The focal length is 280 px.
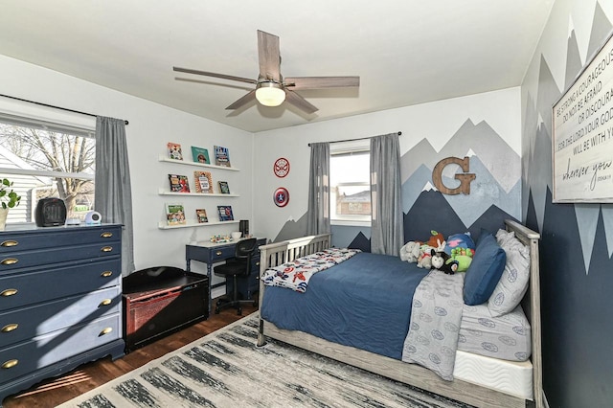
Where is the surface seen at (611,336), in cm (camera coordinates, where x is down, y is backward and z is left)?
(50, -106, -114)

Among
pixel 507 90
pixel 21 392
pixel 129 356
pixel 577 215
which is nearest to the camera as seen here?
pixel 577 215

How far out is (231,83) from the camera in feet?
9.21

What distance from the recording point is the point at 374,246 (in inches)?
140

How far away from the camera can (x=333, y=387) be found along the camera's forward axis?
2.05 meters

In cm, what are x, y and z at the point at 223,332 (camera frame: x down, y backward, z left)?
(131, -289, 85)

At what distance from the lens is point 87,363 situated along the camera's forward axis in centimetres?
234

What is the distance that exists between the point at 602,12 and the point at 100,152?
3.68 meters

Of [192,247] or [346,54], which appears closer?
[346,54]

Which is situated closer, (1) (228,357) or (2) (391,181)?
(1) (228,357)

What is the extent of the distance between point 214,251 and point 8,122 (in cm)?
217

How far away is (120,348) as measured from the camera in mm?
2438

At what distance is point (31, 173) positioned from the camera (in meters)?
2.49

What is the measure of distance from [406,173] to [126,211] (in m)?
3.20

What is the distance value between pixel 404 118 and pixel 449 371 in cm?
273

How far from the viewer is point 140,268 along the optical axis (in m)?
3.17

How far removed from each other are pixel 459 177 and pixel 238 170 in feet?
9.85

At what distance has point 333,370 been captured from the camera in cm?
226

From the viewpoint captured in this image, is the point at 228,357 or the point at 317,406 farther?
the point at 228,357

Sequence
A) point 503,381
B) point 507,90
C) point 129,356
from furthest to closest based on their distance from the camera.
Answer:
point 507,90
point 129,356
point 503,381

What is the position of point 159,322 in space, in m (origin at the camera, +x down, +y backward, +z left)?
(1.16, -2.77, 1.44)

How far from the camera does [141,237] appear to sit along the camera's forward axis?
320 cm

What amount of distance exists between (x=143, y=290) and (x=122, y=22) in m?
2.28
